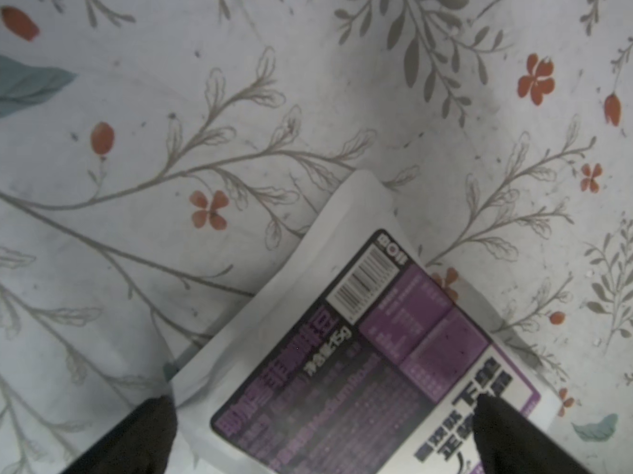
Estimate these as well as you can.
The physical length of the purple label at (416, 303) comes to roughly 0.026 m.
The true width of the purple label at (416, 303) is 0.018 m.
